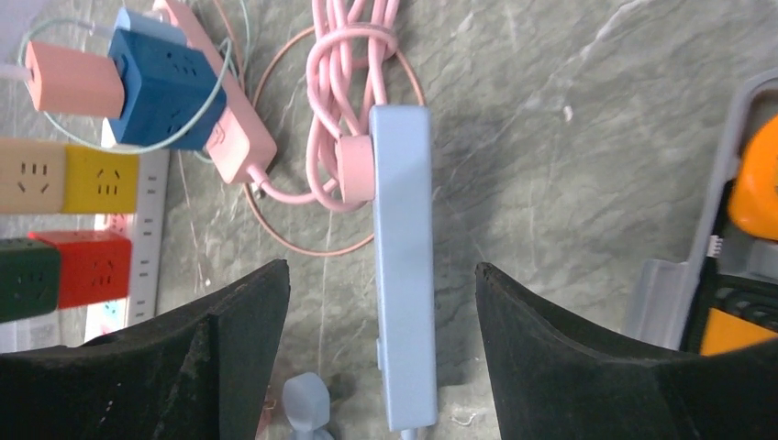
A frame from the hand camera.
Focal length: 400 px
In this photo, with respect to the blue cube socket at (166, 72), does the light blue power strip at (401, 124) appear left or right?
right
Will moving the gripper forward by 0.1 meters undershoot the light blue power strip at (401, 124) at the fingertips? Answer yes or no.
no
